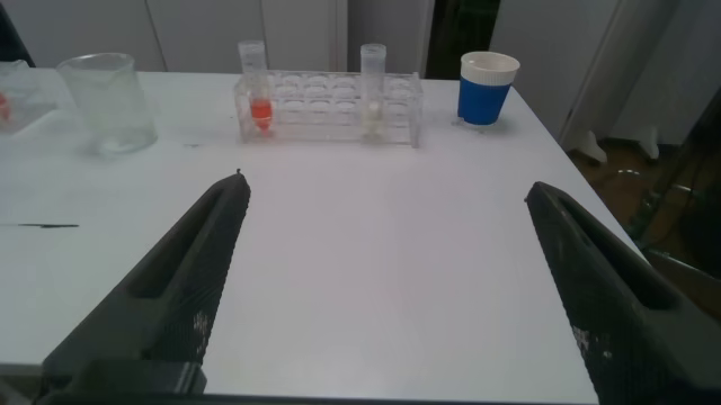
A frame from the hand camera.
Hey, how wide's the blue paper cup?
Answer:
Roughly 0.06 m.
What's the end-to-end length of the blue paper cup?
Answer:
About 0.10 m.
